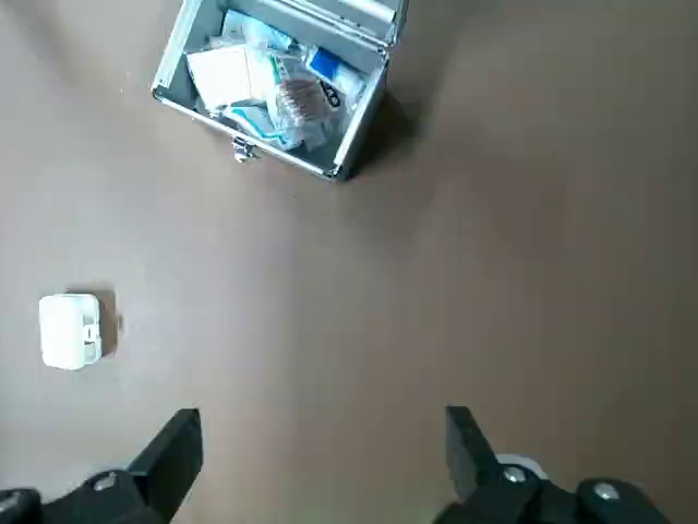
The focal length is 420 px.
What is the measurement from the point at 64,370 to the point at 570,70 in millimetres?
893

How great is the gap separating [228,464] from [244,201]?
1.386ft

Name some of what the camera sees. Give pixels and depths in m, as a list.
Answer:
- open metal case (278, 88): 0.549 m

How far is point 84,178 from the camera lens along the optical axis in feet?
2.11

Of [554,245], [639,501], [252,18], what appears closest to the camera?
[639,501]

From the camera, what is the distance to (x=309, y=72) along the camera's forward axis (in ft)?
1.88

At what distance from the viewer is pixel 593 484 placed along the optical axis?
0.306ft

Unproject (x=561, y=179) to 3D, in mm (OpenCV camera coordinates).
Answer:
(300, -120, 598)

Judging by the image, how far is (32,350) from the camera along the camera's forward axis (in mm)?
679

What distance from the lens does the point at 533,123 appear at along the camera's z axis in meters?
0.59

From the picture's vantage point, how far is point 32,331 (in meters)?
0.68

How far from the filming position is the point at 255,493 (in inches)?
26.83

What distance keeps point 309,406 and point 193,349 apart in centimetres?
20.2

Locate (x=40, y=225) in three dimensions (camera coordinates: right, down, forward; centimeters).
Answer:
(-48.4, -6.0, 65.5)

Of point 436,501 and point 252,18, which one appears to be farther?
point 436,501

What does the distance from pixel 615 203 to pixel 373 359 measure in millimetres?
416

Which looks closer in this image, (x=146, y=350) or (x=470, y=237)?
(x=470, y=237)

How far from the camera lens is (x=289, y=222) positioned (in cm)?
62.9
